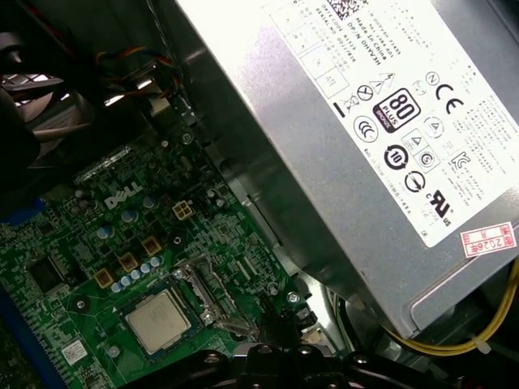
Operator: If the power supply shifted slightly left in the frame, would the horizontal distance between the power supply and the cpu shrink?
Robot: Yes.
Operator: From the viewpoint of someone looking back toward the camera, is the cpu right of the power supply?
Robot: Yes.
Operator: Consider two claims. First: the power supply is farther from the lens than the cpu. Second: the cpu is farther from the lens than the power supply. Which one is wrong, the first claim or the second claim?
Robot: The first claim.
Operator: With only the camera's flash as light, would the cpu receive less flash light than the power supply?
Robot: Yes.
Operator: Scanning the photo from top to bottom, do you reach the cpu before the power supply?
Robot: No.
